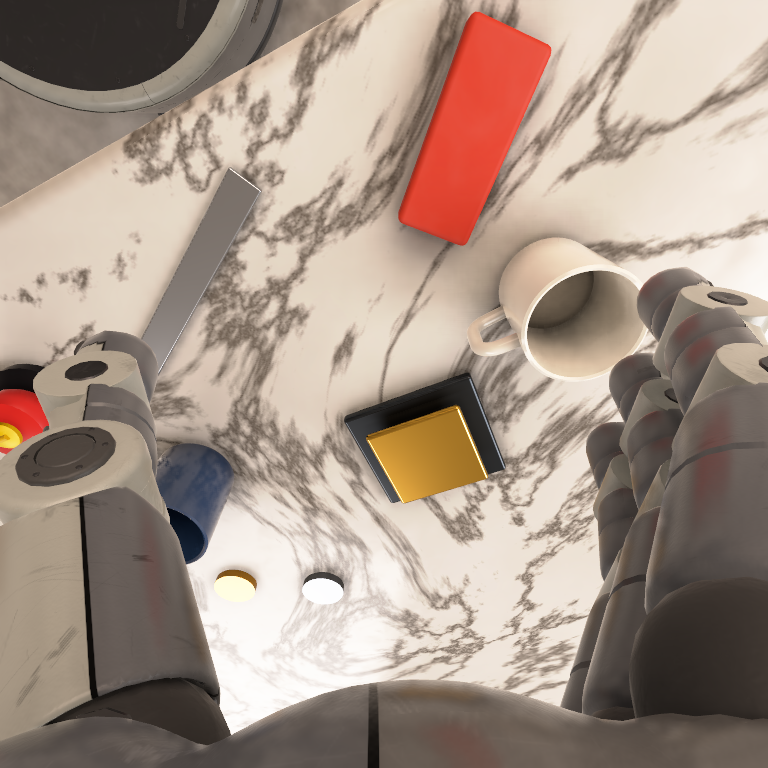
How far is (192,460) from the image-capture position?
1.552 ft

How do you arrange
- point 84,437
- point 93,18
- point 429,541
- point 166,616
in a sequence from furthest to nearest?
point 93,18
point 429,541
point 84,437
point 166,616

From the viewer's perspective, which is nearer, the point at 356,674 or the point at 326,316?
the point at 326,316

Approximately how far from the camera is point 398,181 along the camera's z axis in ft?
1.188

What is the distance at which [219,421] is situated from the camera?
19.09 inches

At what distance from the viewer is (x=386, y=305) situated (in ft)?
1.362

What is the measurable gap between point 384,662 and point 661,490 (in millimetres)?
748

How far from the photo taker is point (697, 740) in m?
0.034

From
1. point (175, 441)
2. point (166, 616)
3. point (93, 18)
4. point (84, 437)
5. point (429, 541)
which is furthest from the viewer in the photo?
point (93, 18)

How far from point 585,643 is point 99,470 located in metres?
0.115

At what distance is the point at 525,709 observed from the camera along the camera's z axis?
0.112ft

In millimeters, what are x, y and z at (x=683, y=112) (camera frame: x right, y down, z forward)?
(223, -202, 335)

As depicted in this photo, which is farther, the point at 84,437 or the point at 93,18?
the point at 93,18

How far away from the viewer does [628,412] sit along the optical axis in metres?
0.144

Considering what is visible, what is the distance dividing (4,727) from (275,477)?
0.480m

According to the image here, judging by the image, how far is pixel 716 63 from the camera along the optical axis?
1.048 feet

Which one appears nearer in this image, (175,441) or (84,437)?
(84,437)

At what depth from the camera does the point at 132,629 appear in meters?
0.065

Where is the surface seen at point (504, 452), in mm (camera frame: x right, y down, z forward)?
(134, 76, 499)

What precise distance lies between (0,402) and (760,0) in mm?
683

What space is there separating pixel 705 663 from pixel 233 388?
46.2cm

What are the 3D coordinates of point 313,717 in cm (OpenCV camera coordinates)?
(-0.5, 2.5, 3.4)

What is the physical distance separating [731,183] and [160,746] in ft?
1.561
